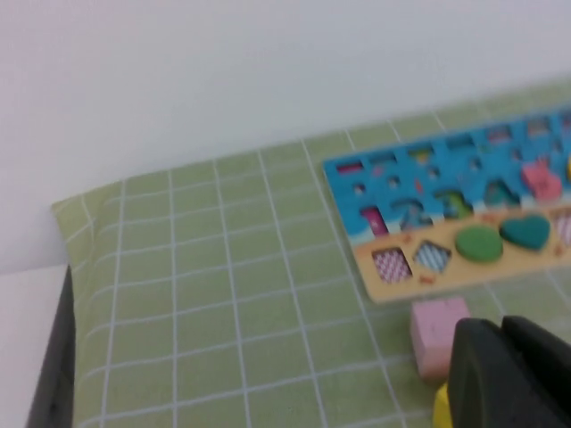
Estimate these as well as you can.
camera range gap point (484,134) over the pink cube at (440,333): 21.3 centimeters.
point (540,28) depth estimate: 58.0 centimeters.
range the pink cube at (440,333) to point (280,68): 32.4 centimeters.
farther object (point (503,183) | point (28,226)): Point (28,226).
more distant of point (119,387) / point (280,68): Point (280,68).
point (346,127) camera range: 61.4 centimeters.
